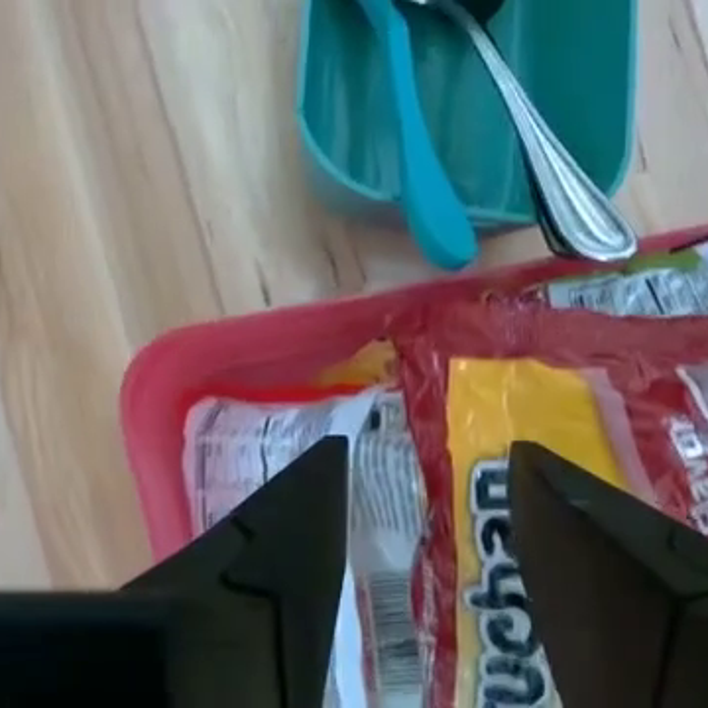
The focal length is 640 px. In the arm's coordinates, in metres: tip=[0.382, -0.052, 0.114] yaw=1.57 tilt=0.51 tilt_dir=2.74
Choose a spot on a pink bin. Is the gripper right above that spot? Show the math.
Pink bin: pixel (162, 402)
Spot straight below the gripper: (396, 458)
Offset right in the picture ≈ -0.052 m
Offset up in the picture ≈ 0.013 m
Picture right, in the arm's axes = (cos(yaw), sin(yaw)) = (cos(1.57), sin(1.57)) = (0.001, 1.000)
Picture up, in the arm's axes = (-sin(yaw), cos(yaw)) = (-1.000, 0.001)
Move = offset right * picture right + offset up * picture up = -0.052 * (0.001, 1.000) + 0.013 * (-1.000, 0.001) = (-0.013, -0.052) m
New position = tip + move = (0.382, -0.052) + (-0.013, -0.052) = (0.369, -0.104) m
Distance to move = sqrt((-0.013)^2 + (-0.052)^2) = 0.054 m
Lined up (within 0.02 m)? 0.054 >= 0.02, so no
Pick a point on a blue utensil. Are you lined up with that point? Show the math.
Blue utensil: pixel (423, 181)
Spot straight below the gripper: (396, 458)
Offset right in the picture ≈ 0.016 m
Offset up in the picture ≈ 0.074 m
Picture right, in the arm's axes = (cos(yaw), sin(yaw)) = (cos(1.57), sin(1.57)) = (0.001, 1.000)
Picture up, in the arm's axes = (-sin(yaw), cos(yaw)) = (-1.000, 0.001)
Move = offset right * picture right + offset up * picture up = 0.016 * (0.001, 1.000) + 0.074 * (-1.000, 0.001) = (-0.074, 0.016) m
New position = tip + move = (0.382, -0.052) + (-0.074, 0.016) = (0.308, -0.036) m
Distance to move = sqrt((-0.074)^2 + 0.016^2) = 0.076 m
Lined up (within 0.02 m)? 0.076 >= 0.02, so no
